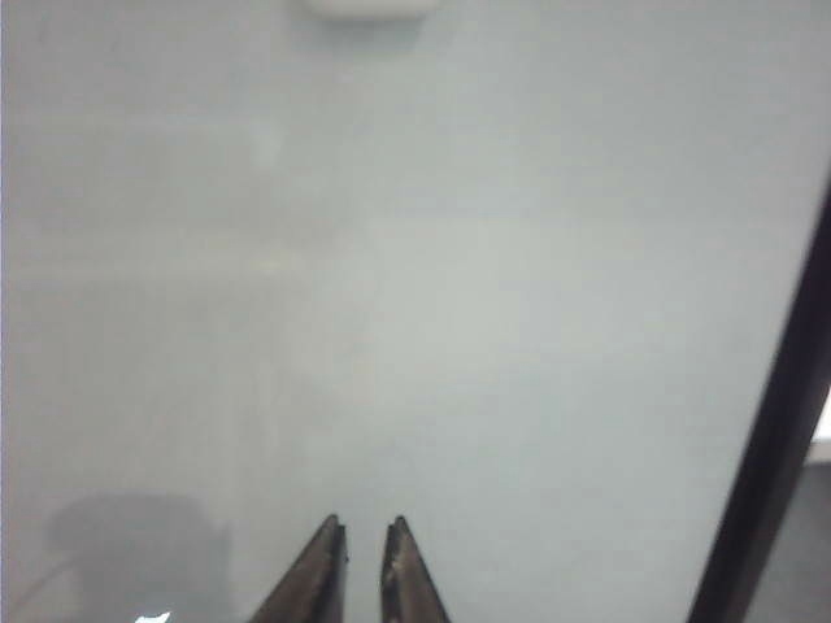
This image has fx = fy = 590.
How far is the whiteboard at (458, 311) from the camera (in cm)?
35.1
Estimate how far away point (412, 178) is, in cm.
31.0
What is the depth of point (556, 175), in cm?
32.5
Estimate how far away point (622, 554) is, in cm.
47.1
